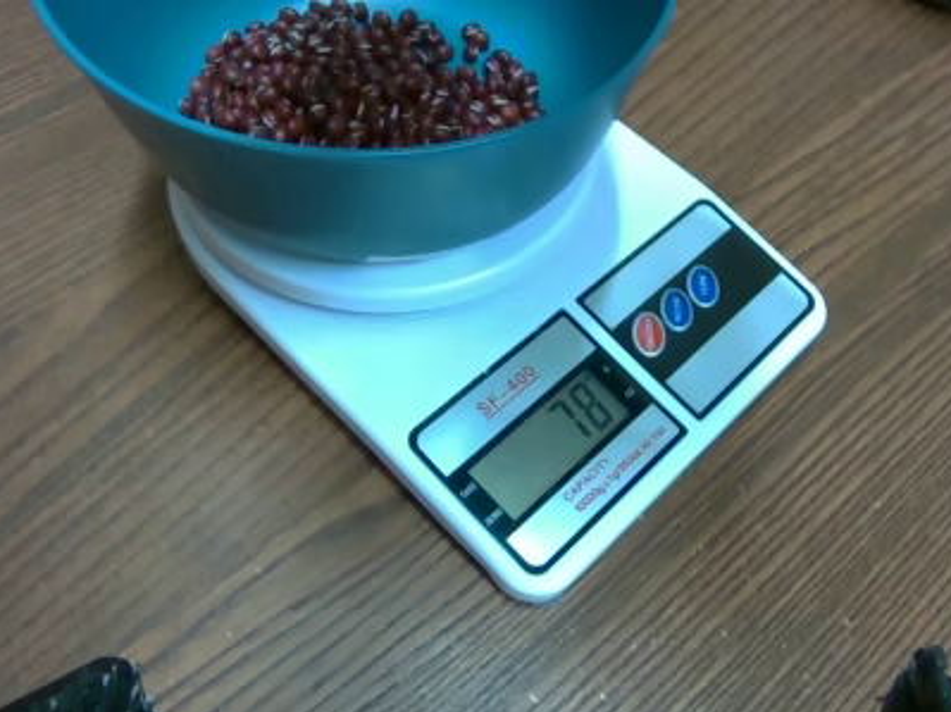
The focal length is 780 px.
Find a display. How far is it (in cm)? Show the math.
Position in the image: (580, 415)
Opposite edges: (526, 416), (571, 466)
Size in pixels = √((571 − 526)² + (466 − 416)²) = 67 px
Actual size ≈ 2.0 cm
Depth = focal length × actual size ÷ size in pixels = 780 × 2.0 ÷ 67 = 23.3 cm
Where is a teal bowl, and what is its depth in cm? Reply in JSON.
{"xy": [342, 203], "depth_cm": 18.2}
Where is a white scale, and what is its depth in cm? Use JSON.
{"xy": [537, 360], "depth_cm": 23.9}
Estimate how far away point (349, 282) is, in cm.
22.8
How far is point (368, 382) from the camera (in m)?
0.230
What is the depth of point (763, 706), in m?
0.220
